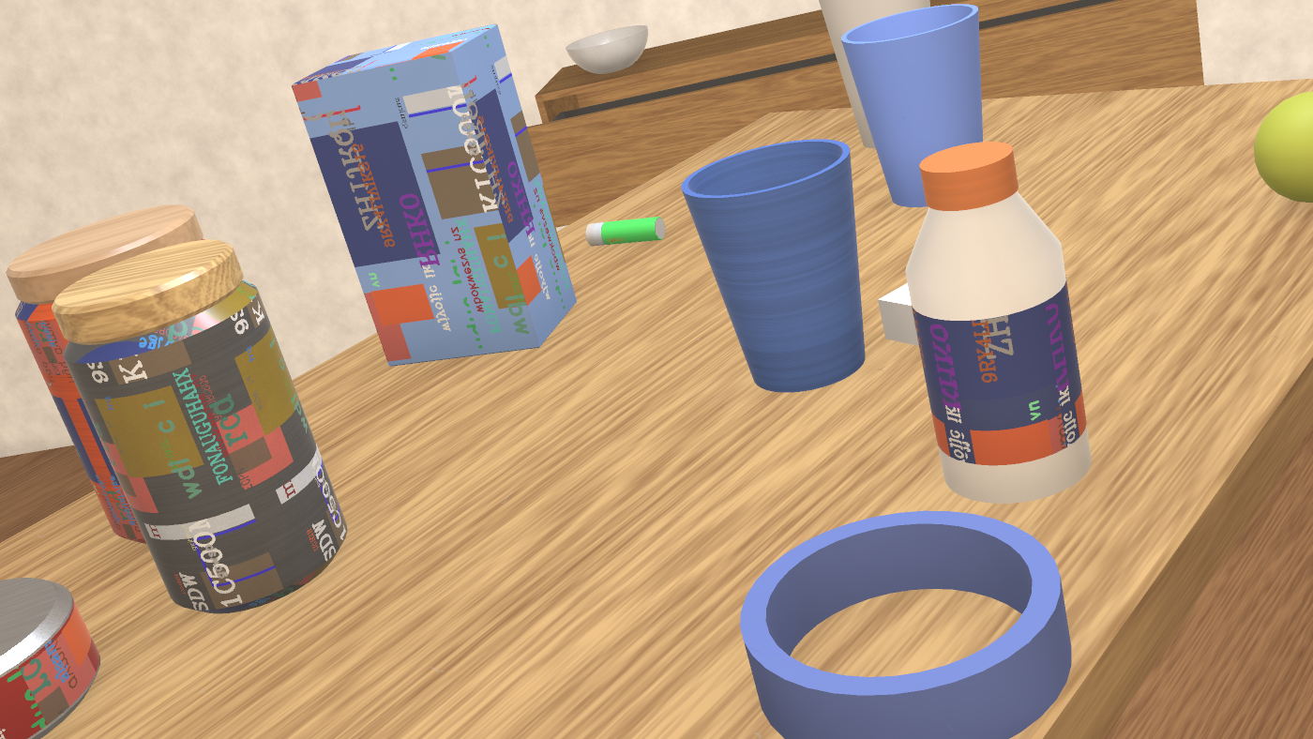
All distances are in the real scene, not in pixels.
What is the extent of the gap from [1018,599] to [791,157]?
26.2 centimetres

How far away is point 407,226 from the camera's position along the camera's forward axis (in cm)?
71.3

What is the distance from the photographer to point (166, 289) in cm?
48.7

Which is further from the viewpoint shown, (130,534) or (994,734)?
(130,534)

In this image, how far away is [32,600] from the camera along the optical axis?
1.660 feet

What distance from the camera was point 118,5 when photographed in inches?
115.67

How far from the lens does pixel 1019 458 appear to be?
0.461 metres

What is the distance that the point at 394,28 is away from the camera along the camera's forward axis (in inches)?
112.87

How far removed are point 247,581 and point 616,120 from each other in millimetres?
1309

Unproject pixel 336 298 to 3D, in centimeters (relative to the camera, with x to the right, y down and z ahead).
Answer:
(-73.4, -16.2, 315.2)

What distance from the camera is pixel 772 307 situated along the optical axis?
574 millimetres

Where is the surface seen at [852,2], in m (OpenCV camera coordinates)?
(0.124, -0.231, 0.866)

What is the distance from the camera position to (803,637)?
1.400 feet

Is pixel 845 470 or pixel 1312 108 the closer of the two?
pixel 845 470

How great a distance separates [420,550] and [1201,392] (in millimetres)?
304

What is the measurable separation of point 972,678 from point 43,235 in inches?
127.83

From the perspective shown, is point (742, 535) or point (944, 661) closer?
point (944, 661)
